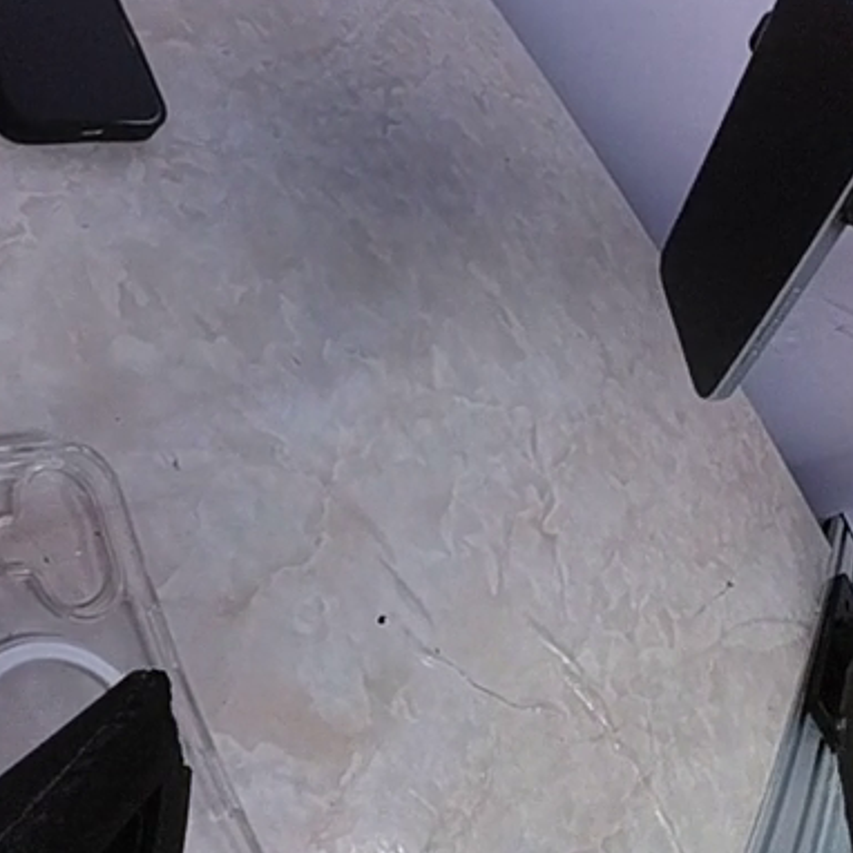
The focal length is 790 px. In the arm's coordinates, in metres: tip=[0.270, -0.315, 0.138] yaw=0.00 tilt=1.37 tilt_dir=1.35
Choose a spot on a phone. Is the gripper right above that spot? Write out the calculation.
Phone: pixel (59, 59)
Going straight down, the gripper lands at: (128, 807)
Offset right in the image: about -0.117 m
Offset up in the image: about 0.218 m
Image right, in the arm's axes = (cos(yaw), sin(yaw)) = (cos(0.00), sin(0.00)) = (1.000, 0.000)
Image up, in the arm's axes = (-sin(yaw), cos(yaw)) = (0.000, 1.000)
Move = offset right * image right + offset up * image up = -0.117 * (1.000, 0.000) + 0.218 * (0.000, 1.000) = (-0.117, 0.218) m
Goal = tip + move = (0.270, -0.315) + (-0.117, 0.218) = (0.153, -0.097) m
Length of the move = sqrt((-0.117)^2 + 0.218^2) = 0.247 m
Lined up (within 0.02 m)? 0.247 >= 0.02, so no
